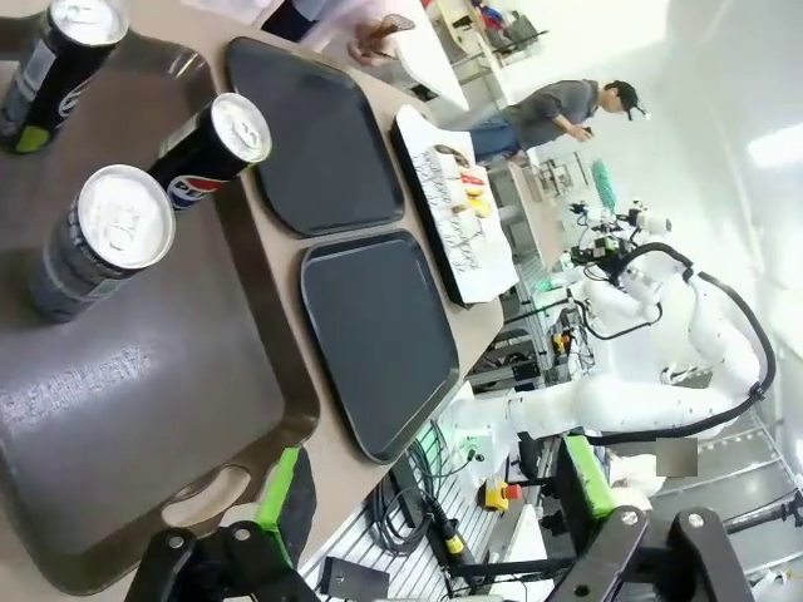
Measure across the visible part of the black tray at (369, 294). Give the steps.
Physical size ~ 26.7 cm
Edge pixels: (351, 240), (415, 431)
Apparent size = sqrt((415 - 351)**2 + (431 - 240)**2) = 201 px
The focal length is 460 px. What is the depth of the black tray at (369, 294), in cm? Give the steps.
Depth = focal length * physical size / apparent size = 460 * 26.7 / 201 = 61.1 cm
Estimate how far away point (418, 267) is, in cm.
74.1
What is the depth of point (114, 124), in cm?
30.0
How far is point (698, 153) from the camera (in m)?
3.325
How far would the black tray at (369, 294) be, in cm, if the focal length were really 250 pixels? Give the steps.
Depth = focal length * physical size / apparent size = 250 * 26.7 / 201 = 33.2 cm
